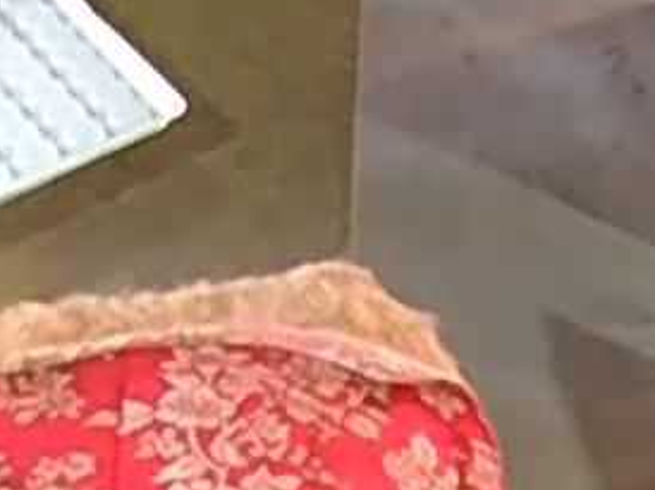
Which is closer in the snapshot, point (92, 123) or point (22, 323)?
point (22, 323)

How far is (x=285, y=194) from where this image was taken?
0.47 meters

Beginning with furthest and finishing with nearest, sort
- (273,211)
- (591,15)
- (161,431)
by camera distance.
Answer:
(591,15)
(273,211)
(161,431)

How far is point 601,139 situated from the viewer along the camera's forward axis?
5.024 ft

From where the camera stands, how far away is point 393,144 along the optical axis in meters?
1.50

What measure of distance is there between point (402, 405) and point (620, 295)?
980 millimetres

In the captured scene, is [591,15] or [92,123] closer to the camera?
[92,123]

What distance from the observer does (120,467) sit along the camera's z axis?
1.315 feet

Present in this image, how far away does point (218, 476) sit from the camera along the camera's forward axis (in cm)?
39.6

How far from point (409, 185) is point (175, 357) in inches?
42.33

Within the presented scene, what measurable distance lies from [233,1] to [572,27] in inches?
46.15

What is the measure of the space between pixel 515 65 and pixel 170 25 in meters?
1.10

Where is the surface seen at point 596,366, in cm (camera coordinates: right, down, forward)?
(23.2, 10.5, 132.2)

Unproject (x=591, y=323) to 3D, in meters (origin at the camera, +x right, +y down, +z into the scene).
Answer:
(0.233, 0.070, 1.352)

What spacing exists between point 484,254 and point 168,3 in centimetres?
86.5

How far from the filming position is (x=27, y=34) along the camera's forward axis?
0.51 meters

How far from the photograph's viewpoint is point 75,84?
0.49 metres

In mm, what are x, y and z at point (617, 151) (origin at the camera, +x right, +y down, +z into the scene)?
(291, -93, 1530)

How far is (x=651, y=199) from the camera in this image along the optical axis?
1.49m

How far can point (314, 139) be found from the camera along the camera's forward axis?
0.49m

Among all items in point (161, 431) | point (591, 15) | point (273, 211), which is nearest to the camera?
point (161, 431)

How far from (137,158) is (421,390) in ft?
0.41
